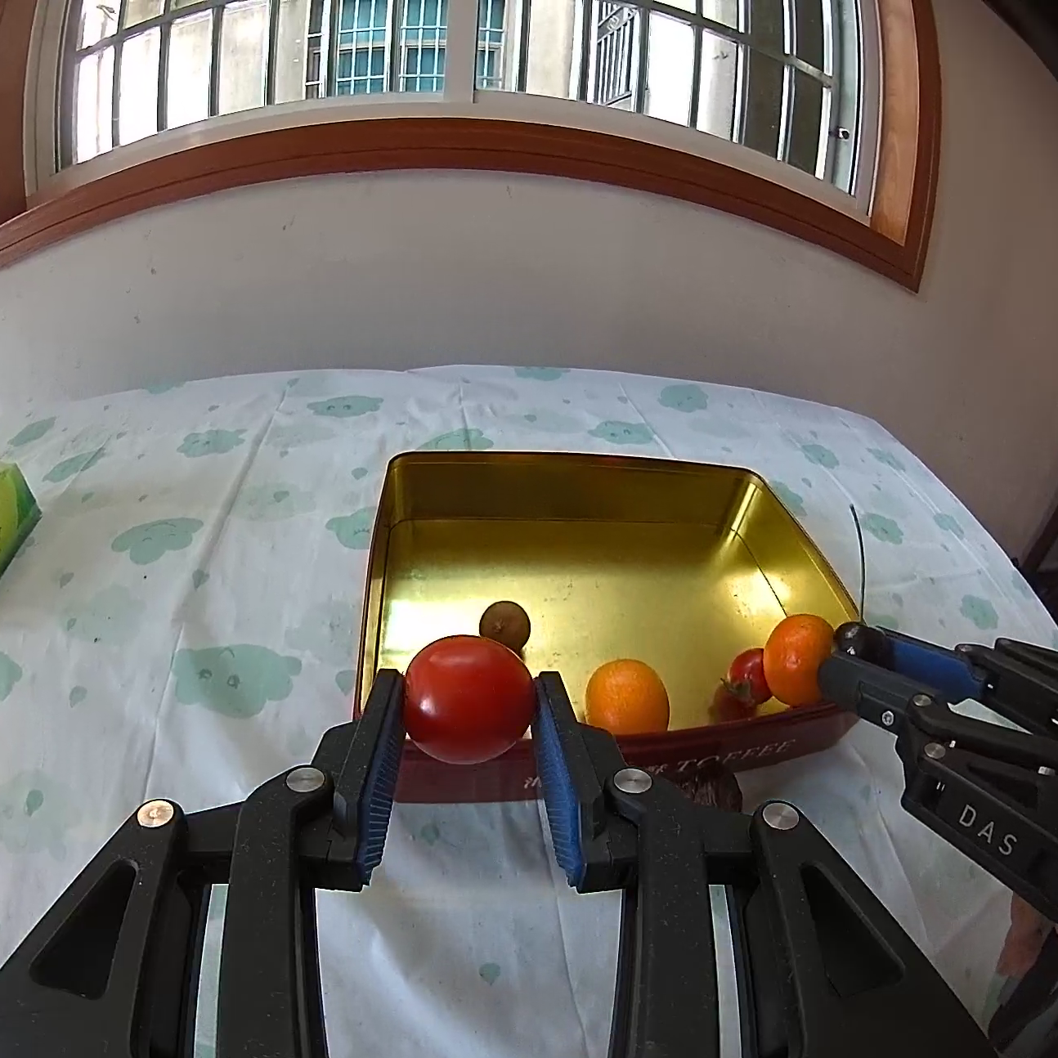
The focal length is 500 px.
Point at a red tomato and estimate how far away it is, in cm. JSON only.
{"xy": [468, 700], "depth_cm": 10.2}
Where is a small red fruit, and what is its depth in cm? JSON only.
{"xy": [750, 677], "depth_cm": 20.3}
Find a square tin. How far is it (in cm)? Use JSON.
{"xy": [546, 491], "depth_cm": 30.0}
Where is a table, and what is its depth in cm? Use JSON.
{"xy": [137, 655], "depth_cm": 21.8}
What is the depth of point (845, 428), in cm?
49.6
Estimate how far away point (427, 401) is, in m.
0.438
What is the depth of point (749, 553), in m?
0.301
